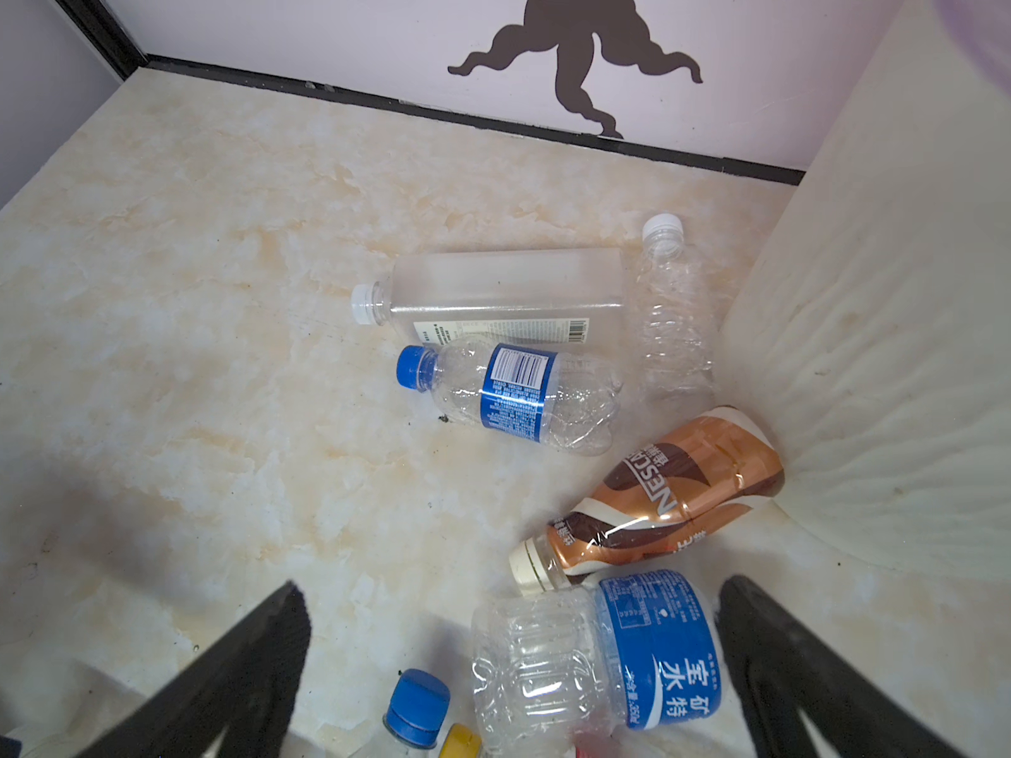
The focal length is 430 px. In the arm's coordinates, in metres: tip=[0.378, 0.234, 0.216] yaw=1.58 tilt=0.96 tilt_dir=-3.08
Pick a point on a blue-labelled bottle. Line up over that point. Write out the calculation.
Blue-labelled bottle: pixel (543, 396)
Spot straight below the gripper: (530, 601)
Gap right in the picture ≈ 0.013 m
Gap up in the picture ≈ 0.107 m
Picture right, in the arm's axes = (cos(yaw), sin(yaw)) = (cos(1.58), sin(1.58)) = (-0.009, 1.000)
Picture up, in the arm's axes = (-sin(yaw), cos(yaw)) = (-1.000, -0.009)
Move = gap right · picture right + gap up · picture up = 0.013 · (-0.009, 1.000) + 0.107 · (-1.000, -0.009) = (-0.107, 0.012) m
Target = tip + move = (0.378, 0.234) + (-0.107, 0.012) = (0.271, 0.246) m
Distance to move = √((-0.107)² + 0.012²) = 0.108 m
Already lined up (within 0.02 m)? 0.108 ≥ 0.02, so no
